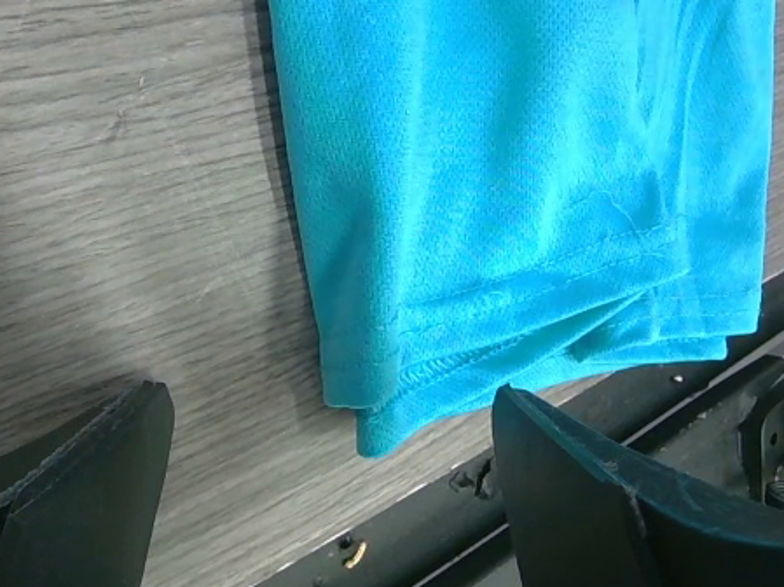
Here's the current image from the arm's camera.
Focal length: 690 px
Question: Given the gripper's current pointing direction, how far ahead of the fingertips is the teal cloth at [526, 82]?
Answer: 8.2 cm

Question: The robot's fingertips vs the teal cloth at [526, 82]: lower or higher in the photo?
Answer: lower

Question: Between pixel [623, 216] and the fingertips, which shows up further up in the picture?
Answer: pixel [623, 216]

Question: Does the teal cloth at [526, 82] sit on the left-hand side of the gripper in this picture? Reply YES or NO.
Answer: NO

